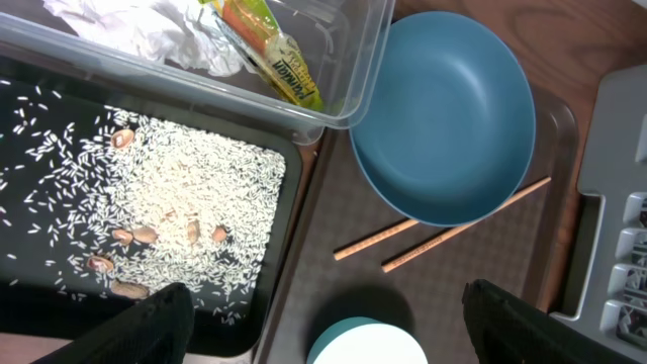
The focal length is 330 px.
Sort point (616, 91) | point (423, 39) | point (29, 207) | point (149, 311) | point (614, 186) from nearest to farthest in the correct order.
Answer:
point (149, 311) < point (29, 207) < point (423, 39) < point (614, 186) < point (616, 91)

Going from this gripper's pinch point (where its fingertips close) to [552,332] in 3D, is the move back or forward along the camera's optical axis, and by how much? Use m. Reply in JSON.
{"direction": "back", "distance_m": 0.033}

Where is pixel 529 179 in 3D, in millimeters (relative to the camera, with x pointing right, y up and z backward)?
(244, 4, -391)

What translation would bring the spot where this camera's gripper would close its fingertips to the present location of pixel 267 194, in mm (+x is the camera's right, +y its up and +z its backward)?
(-54, 22, -214)

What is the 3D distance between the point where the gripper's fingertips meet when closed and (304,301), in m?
0.24

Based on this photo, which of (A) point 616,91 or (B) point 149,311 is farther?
(A) point 616,91

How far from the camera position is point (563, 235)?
0.41m

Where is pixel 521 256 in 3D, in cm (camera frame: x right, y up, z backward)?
(23.1, -8.7, -38.7)

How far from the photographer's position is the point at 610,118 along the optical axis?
400 millimetres

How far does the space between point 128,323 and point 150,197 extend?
0.24 metres

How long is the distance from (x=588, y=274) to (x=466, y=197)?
17.7 cm

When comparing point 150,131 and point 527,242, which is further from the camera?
point 527,242

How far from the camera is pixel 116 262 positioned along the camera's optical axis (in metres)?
0.28

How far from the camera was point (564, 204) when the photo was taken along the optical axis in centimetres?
39.3

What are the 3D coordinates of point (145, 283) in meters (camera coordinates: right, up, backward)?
(-0.156, -0.087, -0.281)

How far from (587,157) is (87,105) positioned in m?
0.55

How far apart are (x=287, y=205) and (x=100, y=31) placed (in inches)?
8.18

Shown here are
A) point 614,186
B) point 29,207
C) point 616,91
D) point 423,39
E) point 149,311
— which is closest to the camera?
point 149,311

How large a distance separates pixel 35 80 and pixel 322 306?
12.35 inches

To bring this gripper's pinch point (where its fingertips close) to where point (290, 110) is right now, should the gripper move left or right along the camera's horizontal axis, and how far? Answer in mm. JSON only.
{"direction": "left", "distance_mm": 23}

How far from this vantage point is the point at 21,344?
0.857 ft

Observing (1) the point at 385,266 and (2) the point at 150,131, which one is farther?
(1) the point at 385,266

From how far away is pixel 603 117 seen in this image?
16.11 inches

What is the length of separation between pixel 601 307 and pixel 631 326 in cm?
2.6

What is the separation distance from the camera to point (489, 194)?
1.102 feet

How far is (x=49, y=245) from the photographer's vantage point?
0.26m

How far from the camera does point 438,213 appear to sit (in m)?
0.33
